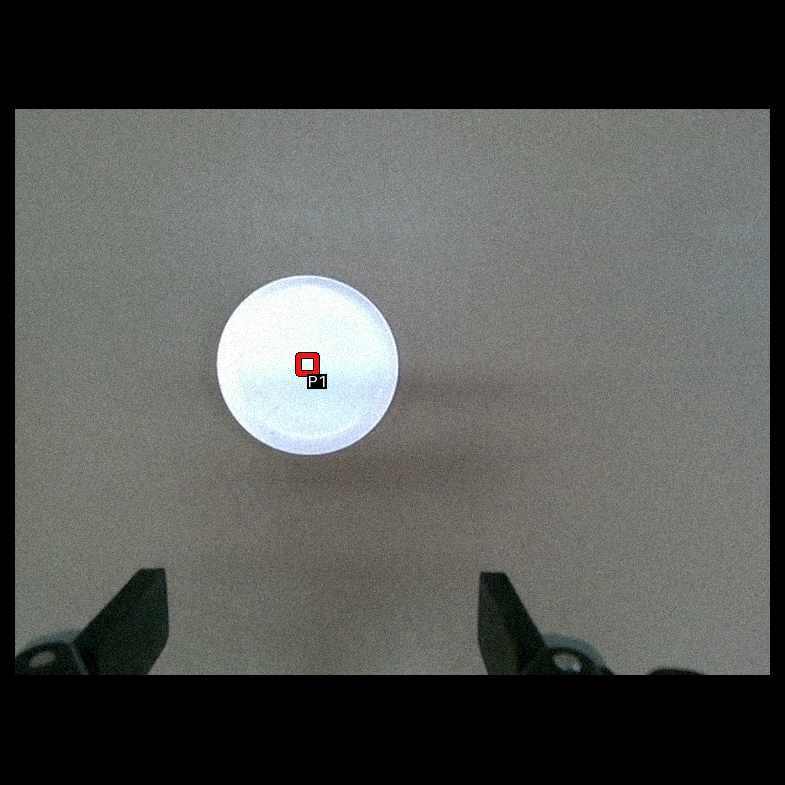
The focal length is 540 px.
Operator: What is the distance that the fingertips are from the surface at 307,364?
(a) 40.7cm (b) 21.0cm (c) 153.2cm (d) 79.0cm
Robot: (a) 40.7cm
